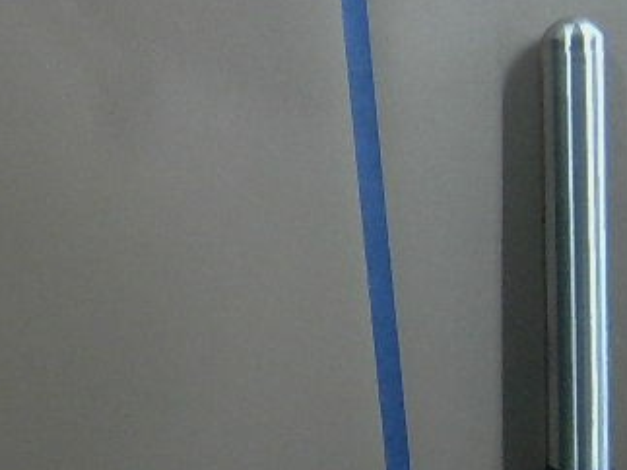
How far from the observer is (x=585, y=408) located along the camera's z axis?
363mm

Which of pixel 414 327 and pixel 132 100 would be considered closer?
pixel 132 100

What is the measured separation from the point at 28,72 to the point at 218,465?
17.7 cm

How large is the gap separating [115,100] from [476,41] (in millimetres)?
144

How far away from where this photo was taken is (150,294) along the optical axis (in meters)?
0.362

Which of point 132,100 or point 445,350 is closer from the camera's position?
point 132,100

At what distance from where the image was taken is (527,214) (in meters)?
0.370

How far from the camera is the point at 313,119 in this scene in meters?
0.358

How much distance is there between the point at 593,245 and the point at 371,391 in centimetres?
10.3

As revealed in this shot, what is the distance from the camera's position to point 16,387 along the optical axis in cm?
36.2

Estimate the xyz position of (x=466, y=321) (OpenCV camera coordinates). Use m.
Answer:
(0.061, 0.034, 0.374)

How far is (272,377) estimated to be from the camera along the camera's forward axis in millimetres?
371

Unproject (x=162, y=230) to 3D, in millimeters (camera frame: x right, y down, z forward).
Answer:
(-61, -2, 359)

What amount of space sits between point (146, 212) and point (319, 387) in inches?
3.93

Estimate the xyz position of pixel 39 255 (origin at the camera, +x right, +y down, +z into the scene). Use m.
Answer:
(-0.110, 0.008, 0.356)

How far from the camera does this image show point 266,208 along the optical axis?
36.1 centimetres

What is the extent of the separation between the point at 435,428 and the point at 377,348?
0.041 m

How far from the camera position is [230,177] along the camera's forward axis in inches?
14.09

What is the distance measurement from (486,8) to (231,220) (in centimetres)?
13.0

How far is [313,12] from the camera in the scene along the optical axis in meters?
0.352
